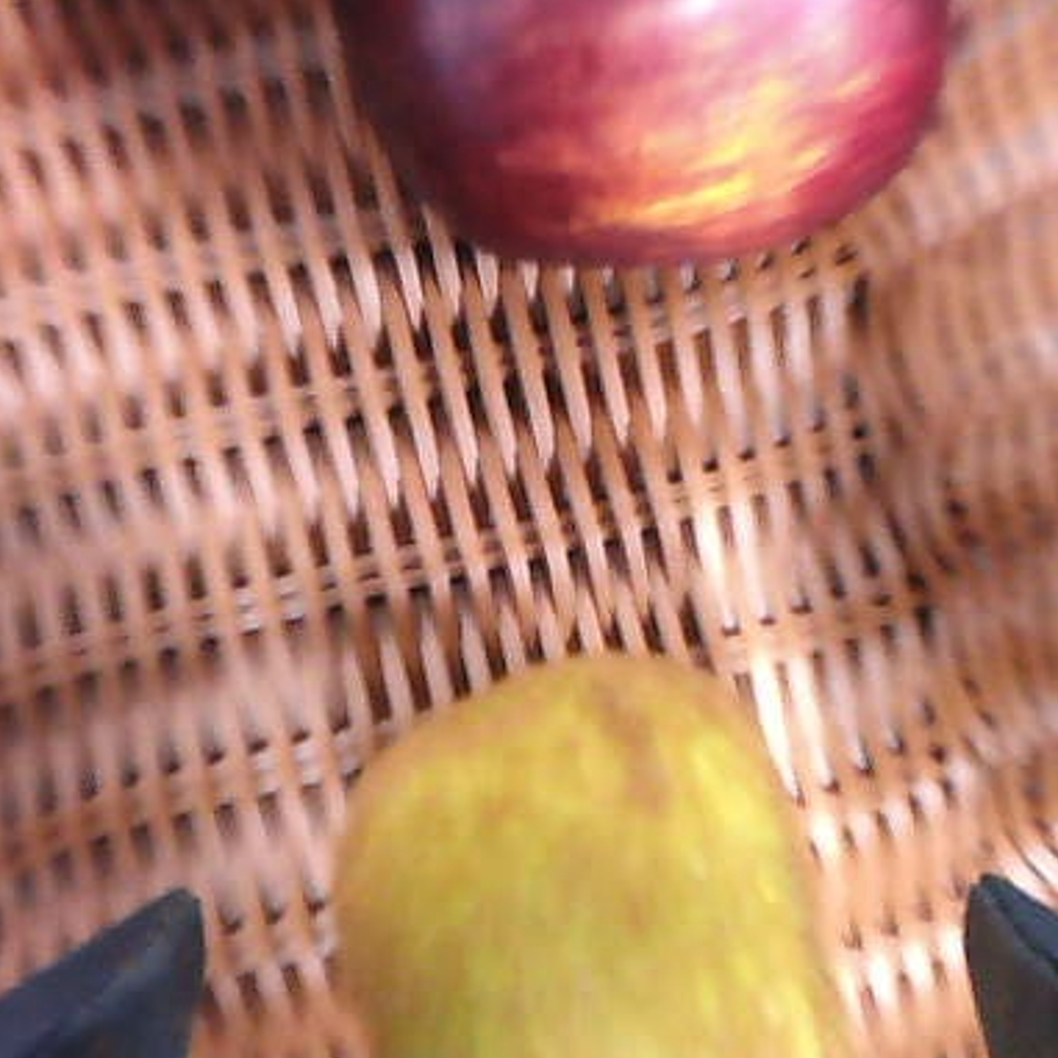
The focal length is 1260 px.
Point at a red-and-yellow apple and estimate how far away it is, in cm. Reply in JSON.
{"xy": [640, 73], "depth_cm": 11.9}
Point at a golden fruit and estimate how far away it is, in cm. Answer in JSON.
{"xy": [598, 978], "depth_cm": 11.7}
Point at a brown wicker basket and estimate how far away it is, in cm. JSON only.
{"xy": [101, 448], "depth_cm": 16.3}
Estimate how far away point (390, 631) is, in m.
0.166
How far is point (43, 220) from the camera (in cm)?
16.2
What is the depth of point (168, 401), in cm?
16.4
